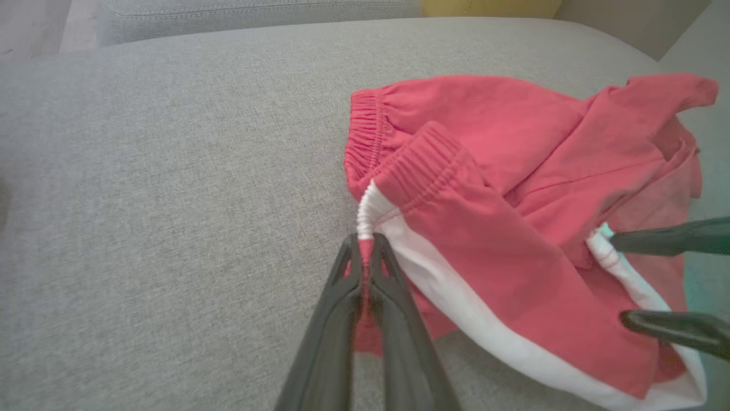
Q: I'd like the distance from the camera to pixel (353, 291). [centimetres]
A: 7.8 centimetres.
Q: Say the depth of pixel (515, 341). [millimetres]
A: 110 millimetres.
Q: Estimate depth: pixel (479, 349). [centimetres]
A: 13.4 centimetres.
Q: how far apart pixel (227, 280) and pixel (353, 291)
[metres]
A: 0.081 metres.
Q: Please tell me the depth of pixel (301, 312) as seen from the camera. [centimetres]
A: 12.9 centimetres.
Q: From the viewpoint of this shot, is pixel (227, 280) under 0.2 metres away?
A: Yes.
